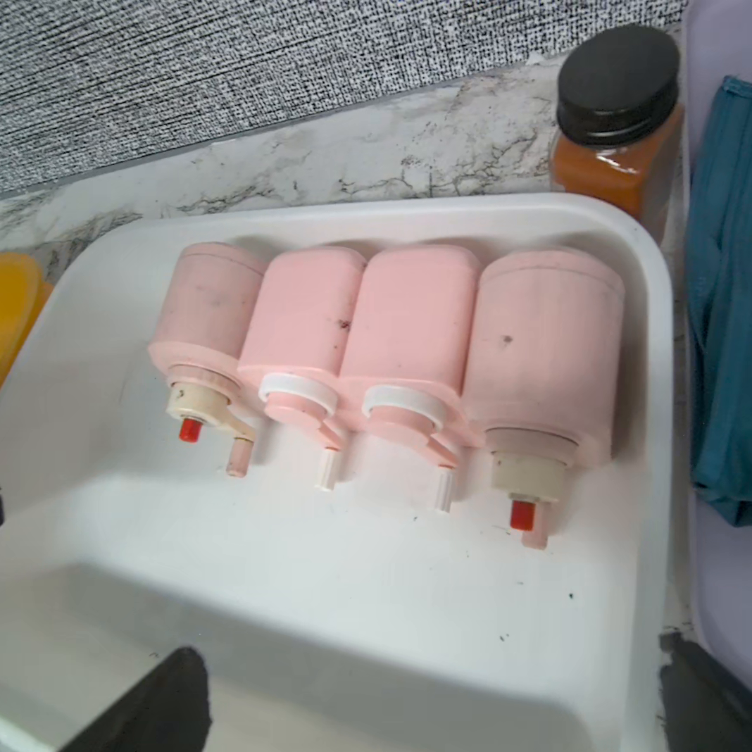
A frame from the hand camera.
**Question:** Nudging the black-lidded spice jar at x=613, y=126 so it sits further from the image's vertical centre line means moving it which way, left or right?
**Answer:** Right

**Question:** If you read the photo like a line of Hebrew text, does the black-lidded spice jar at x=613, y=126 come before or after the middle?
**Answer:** Before

